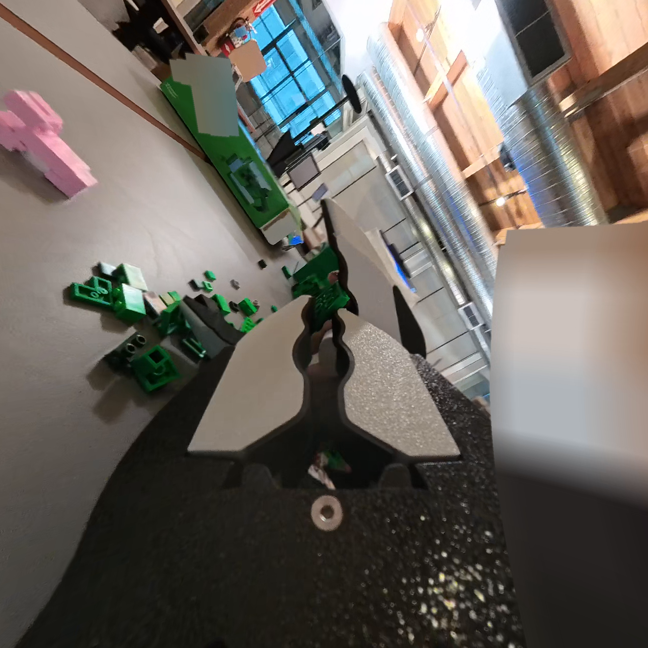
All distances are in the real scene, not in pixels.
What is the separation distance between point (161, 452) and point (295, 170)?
9.776 ft

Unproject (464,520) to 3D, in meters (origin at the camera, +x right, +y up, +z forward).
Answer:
(0.025, -0.035, 0.049)

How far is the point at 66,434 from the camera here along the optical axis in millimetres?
89

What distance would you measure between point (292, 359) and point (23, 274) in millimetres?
110

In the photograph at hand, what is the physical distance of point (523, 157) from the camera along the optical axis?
2.400 m

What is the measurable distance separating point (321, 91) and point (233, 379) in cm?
631.2

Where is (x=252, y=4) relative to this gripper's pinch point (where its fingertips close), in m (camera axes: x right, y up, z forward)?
(-0.674, 3.018, 2.435)

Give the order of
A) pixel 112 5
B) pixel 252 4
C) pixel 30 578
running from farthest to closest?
1. pixel 252 4
2. pixel 112 5
3. pixel 30 578

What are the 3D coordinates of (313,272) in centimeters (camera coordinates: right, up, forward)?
(-2.3, 10.7, 56.2)

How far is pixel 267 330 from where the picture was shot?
10.4 cm

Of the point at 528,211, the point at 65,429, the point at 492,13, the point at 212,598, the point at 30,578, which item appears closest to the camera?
the point at 212,598

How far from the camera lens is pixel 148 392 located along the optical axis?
0.404ft

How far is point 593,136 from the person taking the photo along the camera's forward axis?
2.655 meters

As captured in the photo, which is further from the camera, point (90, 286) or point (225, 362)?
point (90, 286)

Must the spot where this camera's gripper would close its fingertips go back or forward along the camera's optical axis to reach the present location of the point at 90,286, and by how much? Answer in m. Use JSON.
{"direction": "back", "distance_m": 0.018}

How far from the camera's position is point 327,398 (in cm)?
17.0

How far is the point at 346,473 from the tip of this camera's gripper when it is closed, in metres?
0.126

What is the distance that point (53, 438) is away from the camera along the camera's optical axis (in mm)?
85

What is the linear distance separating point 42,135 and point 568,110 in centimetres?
344.8

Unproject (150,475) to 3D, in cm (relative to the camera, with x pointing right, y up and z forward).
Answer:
(-3.7, -3.3, 5.9)

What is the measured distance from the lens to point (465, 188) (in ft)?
14.391

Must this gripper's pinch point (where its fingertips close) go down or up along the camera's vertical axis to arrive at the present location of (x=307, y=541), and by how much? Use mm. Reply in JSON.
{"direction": "down", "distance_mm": 46}

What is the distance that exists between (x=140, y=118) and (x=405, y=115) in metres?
5.290

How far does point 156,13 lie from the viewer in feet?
5.681

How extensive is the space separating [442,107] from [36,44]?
5.851m

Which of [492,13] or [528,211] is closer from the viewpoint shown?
[492,13]

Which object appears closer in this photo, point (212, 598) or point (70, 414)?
point (212, 598)
